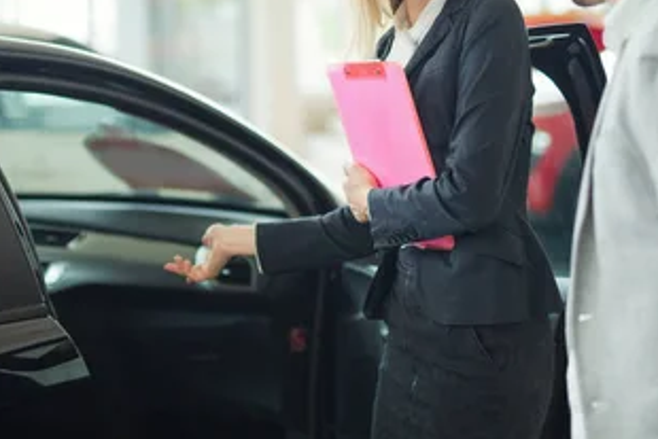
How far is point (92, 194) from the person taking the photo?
11.6 ft

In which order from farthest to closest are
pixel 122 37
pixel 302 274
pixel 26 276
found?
1. pixel 122 37
2. pixel 302 274
3. pixel 26 276

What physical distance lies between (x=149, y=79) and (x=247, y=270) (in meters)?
0.58

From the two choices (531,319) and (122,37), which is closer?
(531,319)

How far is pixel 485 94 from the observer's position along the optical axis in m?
2.10

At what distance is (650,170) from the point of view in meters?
1.51

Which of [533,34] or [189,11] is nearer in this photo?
[533,34]

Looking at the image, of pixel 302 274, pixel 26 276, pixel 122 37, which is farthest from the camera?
pixel 122 37

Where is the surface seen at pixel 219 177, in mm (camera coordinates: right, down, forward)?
(-386, -150, 5238)

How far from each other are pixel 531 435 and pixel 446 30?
627 mm

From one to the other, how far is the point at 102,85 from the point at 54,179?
5289 mm

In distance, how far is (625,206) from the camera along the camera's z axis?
1.55 metres

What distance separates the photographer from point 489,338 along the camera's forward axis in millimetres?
2172

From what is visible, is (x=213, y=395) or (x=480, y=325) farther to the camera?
(x=213, y=395)

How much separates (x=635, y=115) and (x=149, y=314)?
172 centimetres

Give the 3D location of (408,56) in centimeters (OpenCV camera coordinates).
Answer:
(12, -25, 225)

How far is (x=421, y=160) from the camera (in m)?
2.16

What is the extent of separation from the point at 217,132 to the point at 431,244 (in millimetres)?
549

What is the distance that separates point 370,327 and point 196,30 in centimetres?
997

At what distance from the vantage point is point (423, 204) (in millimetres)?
2121

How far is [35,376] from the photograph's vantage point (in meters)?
2.08

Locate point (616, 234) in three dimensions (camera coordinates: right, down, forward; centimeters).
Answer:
(31, 2, 156)

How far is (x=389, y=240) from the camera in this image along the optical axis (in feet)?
7.12
